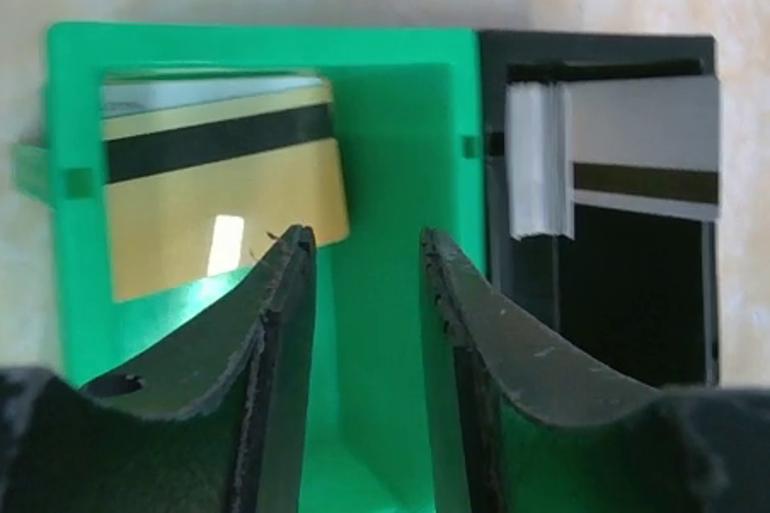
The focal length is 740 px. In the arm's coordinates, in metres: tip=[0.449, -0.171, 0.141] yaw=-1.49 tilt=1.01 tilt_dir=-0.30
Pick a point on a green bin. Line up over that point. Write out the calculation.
Green bin: pixel (399, 135)
Where the gripper would land: (210, 222)
Offset right in the image ≈ 0.052 m
Offset up in the image ≈ 0.028 m
Image right, in the arm's axes = (cos(yaw), sin(yaw)) = (cos(-1.49), sin(-1.49)) = (0.081, -0.997)
Image up, in the arm's axes = (-sin(yaw), cos(yaw)) = (0.997, 0.081)
Move = offset right × image right + offset up × image up = 0.052 × (0.081, -0.997) + 0.028 × (0.997, 0.081) = (0.032, -0.050) m
Goal = tip + move = (0.449, -0.171) + (0.032, -0.050) = (0.481, -0.221) m
Distance to move = √(0.032² + (-0.050)²) = 0.059 m
Lined up to begin with (within 0.02 m)? 0.059 ≥ 0.02, so no
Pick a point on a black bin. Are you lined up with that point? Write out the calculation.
Black bin: pixel (689, 324)
Where the gripper would land: (210, 222)
Offset right in the image ≈ 0.184 m
Offset up in the image ≈ -0.044 m
Image right, in the arm's axes = (cos(yaw), sin(yaw)) = (cos(-1.49), sin(-1.49)) = (0.081, -0.997)
Image up, in the arm's axes = (-sin(yaw), cos(yaw)) = (0.997, 0.081)
Move = offset right × image right + offset up × image up = 0.184 × (0.081, -0.997) + (-0.044) × (0.997, 0.081) = (-0.029, -0.187) m
Goal = tip + move = (0.449, -0.171) + (-0.029, -0.187) = (0.420, -0.358) m
Distance to move = √((-0.029)² + (-0.187)²) = 0.189 m
Lined up (within 0.02 m)? 0.189 ≥ 0.02, so no
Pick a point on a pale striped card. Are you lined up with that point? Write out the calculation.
Pale striped card: pixel (644, 144)
Where the gripper would land: (210, 222)
Offset right in the image ≈ 0.172 m
Offset up in the image ≈ 0.028 m
Image right, in the arm's axes = (cos(yaw), sin(yaw)) = (cos(-1.49), sin(-1.49)) = (0.081, -0.997)
Image up, in the arm's axes = (-sin(yaw), cos(yaw)) = (0.997, 0.081)
Move = offset right × image right + offset up × image up = 0.172 × (0.081, -0.997) + 0.028 × (0.997, 0.081) = (0.042, -0.169) m
Goal = tip + move = (0.449, -0.171) + (0.042, -0.169) = (0.491, -0.340) m
Distance to move = √(0.042² + (-0.169)²) = 0.174 m
Lined up (within 0.02 m)? 0.174 ≥ 0.02, so no
